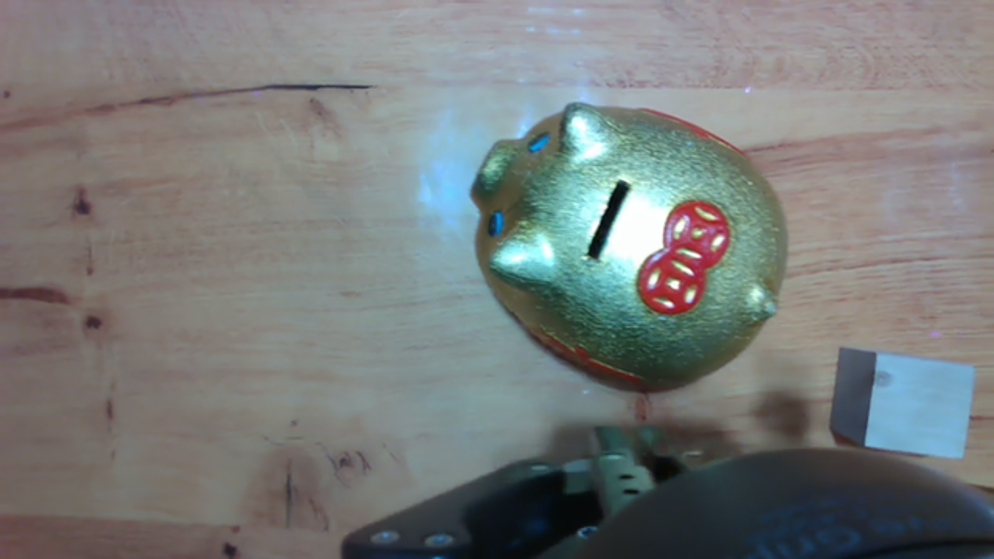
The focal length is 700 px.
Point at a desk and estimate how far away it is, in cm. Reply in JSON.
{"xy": [233, 311], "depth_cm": 43.6}
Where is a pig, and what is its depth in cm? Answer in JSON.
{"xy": [636, 246], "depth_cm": 30.0}
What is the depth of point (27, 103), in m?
0.445
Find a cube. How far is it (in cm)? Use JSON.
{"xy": [904, 402], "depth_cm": 36.5}
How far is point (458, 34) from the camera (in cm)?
42.9
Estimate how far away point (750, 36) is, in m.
0.418
